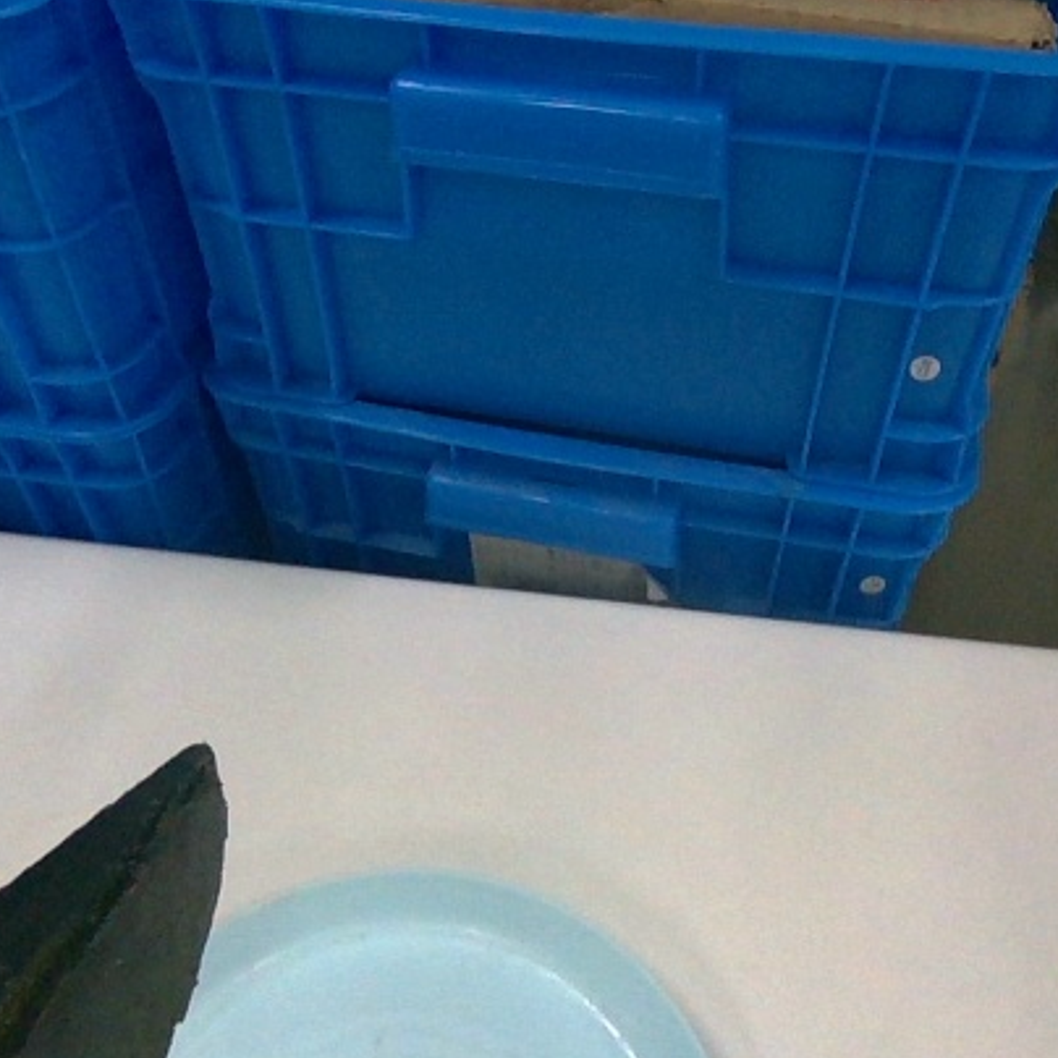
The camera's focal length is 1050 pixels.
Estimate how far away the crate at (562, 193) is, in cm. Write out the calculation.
Physical size ≈ 28.8 cm
Edge pixels: (177, 156), (1032, 239)
Apparent size = √((1032 − 177)² + (239 − 156)²) = 859 px
Depth = focal length × physical size / apparent size = 1050 × 28.8 / 859 = 35.2 cm
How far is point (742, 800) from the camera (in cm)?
35.8
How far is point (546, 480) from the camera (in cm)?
42.5
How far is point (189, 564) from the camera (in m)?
0.433
